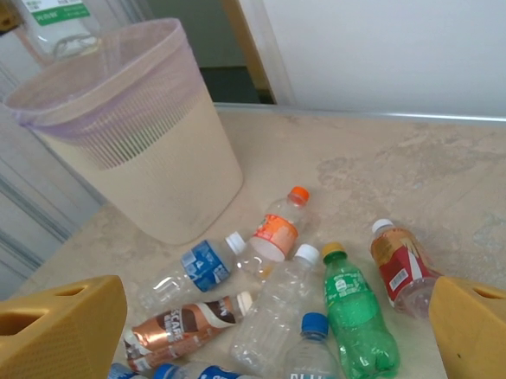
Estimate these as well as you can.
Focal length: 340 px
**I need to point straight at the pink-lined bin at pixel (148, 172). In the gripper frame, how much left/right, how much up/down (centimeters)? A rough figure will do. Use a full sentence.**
Aligning the claw with the pink-lined bin at pixel (148, 172) in the gripper frame takes 18 centimeters left and 15 centimeters down.

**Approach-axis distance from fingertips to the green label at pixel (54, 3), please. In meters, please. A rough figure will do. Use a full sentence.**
Measured along the approach axis, the fingertips are short of the green label at pixel (54, 3) by 0.36 meters.

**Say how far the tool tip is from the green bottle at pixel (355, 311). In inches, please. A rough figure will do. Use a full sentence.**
The green bottle at pixel (355, 311) is located 12 inches from the end effector's fingertips.

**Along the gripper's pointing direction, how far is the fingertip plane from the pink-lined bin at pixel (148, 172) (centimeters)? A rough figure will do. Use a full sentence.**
The remaining forward travel before the fingers are even with the pink-lined bin at pixel (148, 172) is 36 centimeters.

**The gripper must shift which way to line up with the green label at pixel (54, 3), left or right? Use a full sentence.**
Measured against the claw, the green label at pixel (54, 3) lies left.

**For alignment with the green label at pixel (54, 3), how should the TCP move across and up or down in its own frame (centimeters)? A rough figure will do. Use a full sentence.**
In the gripper's own frame, pointing the fingers straight at the green label at pixel (54, 3) calls for a shift of 26 centimeters left and 7 centimeters up.

